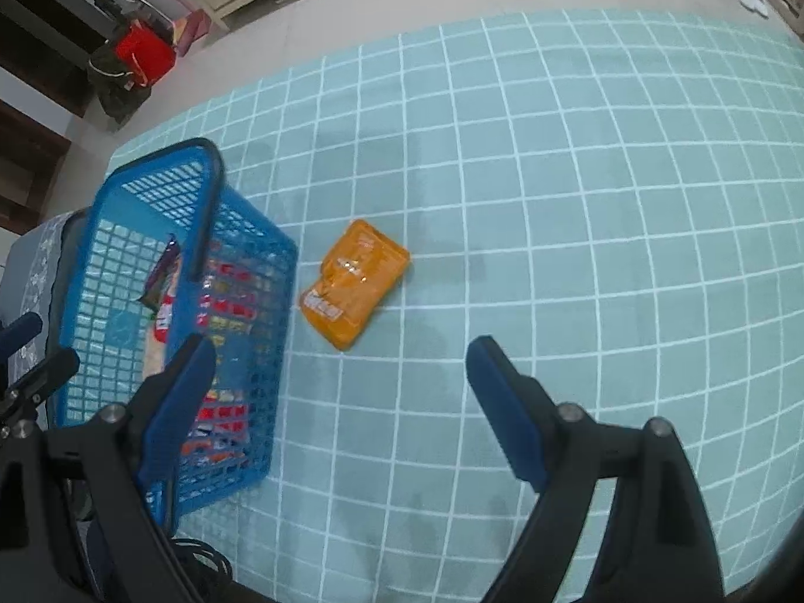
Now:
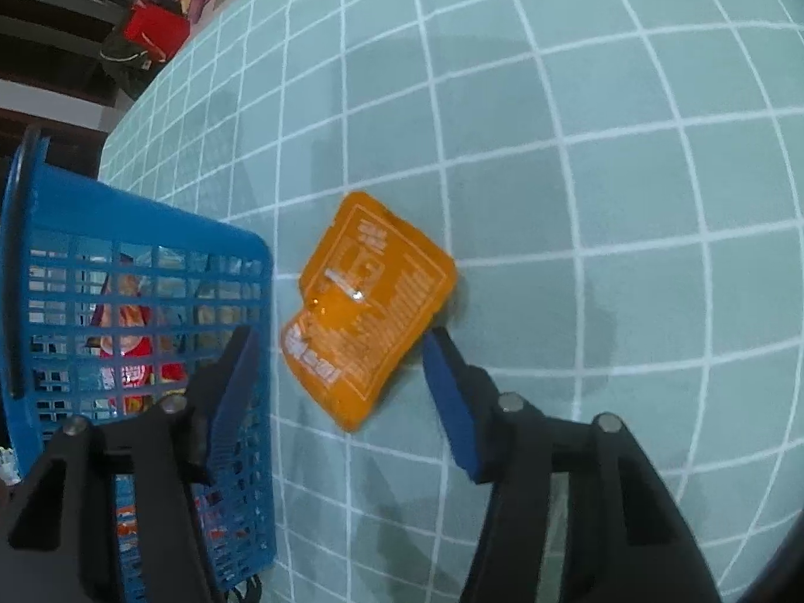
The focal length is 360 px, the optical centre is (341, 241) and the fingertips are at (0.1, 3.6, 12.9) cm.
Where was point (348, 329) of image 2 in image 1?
[349, 288]
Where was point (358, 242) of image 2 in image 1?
[358, 244]
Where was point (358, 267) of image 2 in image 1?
[356, 257]
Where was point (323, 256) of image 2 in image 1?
[336, 251]
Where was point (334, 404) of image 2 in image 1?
[335, 332]
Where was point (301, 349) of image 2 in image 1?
[316, 302]
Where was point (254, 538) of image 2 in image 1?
[251, 459]
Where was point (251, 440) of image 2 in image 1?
[264, 374]
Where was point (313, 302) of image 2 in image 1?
[330, 275]
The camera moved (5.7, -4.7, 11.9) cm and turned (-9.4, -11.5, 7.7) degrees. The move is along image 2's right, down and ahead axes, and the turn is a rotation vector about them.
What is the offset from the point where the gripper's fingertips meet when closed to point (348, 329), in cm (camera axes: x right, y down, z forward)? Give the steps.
In image 1: (349, 288)
Lens distortion: small
Without the rotation = (349, 288) rotated by (9.4, 11.5, -7.7) degrees = (425, 223)
Disparity in y = 223 - 329 = -106 px
Pixels from centre = 223 - 241 = -18 px
Depth = (focal length × move down - pixels from centre × move ahead) / disparity = (360 × (-4.7) - (-18) × 11.9) / (-106) = (-1692 - (-214.2)) / (-106) = -1477.8 / (-106) = 13.9 cm
Right of the camera = (x - centre x) × depth / focal length = (348 - 341) × 13.9 / 360 = 0.3 cm
Down from the camera = (y - centre y) × depth / focal length = (329 - 241) × 13.9 / 360 = 3.4 cm
From the fingertips = (right, down, depth) - fingertips = (0.3, 3.4, 13.9) - (0.1, 3.6, 12.9) = (0.2, -0.2, 1.0) cm
Between the fingers? maybe
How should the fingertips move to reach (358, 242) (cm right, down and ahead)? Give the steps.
In image 1: (358, 244)
Lens distortion: small
Without the rotation = (358, 244) rotated by (9.4, 11.5, -7.7) degrees = (429, 176)
Disparity in x = 429 - 358 = 71 px
Pixels from centre = 429 - 341 = 88 px
Depth = (focal length × move right - pixels from centre × move ahead) / disparity = (360 × 5.7 - 88 × 11.9) / 71 = (2052 - 1047.2) / 71 = 1004.8 / 71 = 14.2 cm
Right of the camera = (x - centre x) × depth / focal length = (358 - 341) × 14.2 / 360 = 0.7 cm
Down from the camera = (y - centre y) × depth / focal length = (242 - 241) × 14.2 / 360 = 0.0 cm
From the fingertips = (right, down, depth) - fingertips = (0.7, 0.0, 14.2) - (0.1, 3.6, 12.9) = (0.6, -3.6, 1.3) cm
Between the fingers? no
